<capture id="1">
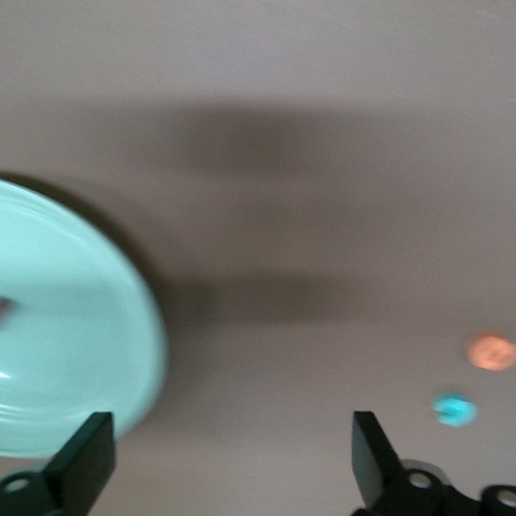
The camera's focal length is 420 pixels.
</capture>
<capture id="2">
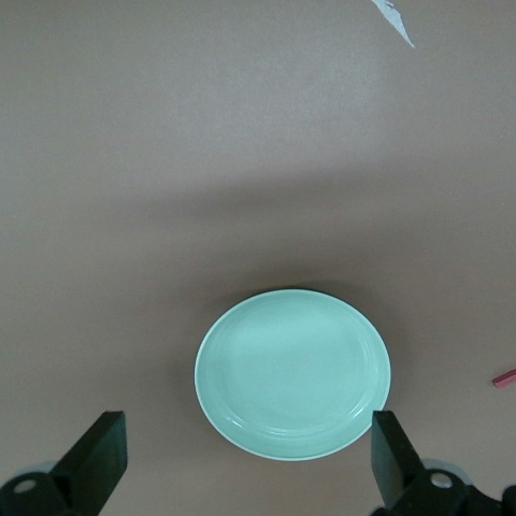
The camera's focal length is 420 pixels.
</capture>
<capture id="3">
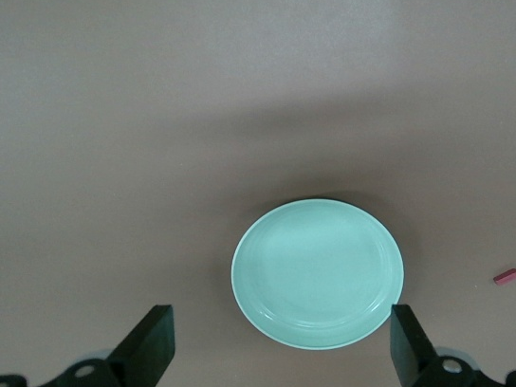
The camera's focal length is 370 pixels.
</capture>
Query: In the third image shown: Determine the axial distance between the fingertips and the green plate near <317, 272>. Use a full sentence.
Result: Moving straight along its axis, the tool tip reaches the level of the green plate near <317, 272> after 0.271 metres.
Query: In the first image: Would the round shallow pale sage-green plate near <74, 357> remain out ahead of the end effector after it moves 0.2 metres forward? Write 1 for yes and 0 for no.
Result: 0
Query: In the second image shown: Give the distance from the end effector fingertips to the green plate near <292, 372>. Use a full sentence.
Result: Measured at the fingertips, my distance to the green plate near <292, 372> is 0.282 metres.
